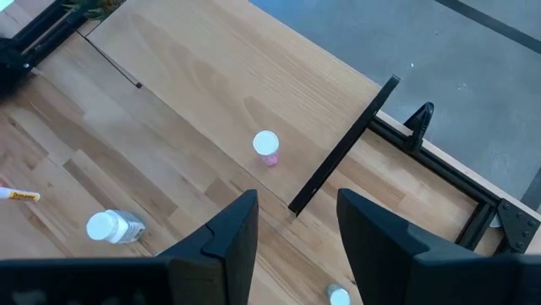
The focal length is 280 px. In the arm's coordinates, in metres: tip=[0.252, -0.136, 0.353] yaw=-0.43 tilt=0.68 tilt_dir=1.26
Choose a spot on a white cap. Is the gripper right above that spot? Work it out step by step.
White cap: pixel (265, 140)
Spot straight below the gripper: (303, 232)
Error right in the image: about -0.037 m
Error up in the image: about 0.083 m
Image right, in the arm's axes = (cos(yaw), sin(yaw)) = (cos(-0.43), sin(-0.43)) = (0.909, -0.417)
Image up, in the arm's axes = (-sin(yaw), cos(yaw)) = (0.417, 0.909)
Move = error right * image right + error up * image up = -0.037 * (0.909, -0.417) + 0.083 * (0.417, 0.909) = (0.001, 0.091) m
Goal = tip + move = (0.252, -0.136) + (0.001, 0.091) = (0.253, -0.045) m
Length of the move = sqrt(0.001^2 + 0.091^2) = 0.091 m
Lined up (within 0.02 m)? 0.091 >= 0.02, so no
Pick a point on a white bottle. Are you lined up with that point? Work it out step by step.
White bottle: pixel (115, 227)
Spot straight below the gripper: (303, 232)
Error right in the image: about -0.277 m
Error up in the image: about 0.003 m
Image right, in the arm's axes = (cos(yaw), sin(yaw)) = (cos(-0.43), sin(-0.43)) = (0.909, -0.417)
Image up, in the arm's axes = (-sin(yaw), cos(yaw)) = (0.417, 0.909)
Move = error right * image right + error up * image up = -0.277 * (0.909, -0.417) + 0.003 * (0.417, 0.909) = (-0.251, 0.118) m
Goal = tip + move = (0.252, -0.136) + (-0.251, 0.118) = (0.001, -0.018) m
Length of the move = sqrt((-0.251)^2 + 0.118^2) = 0.277 m
Lined up (within 0.02 m)? 0.277 >= 0.02, so no
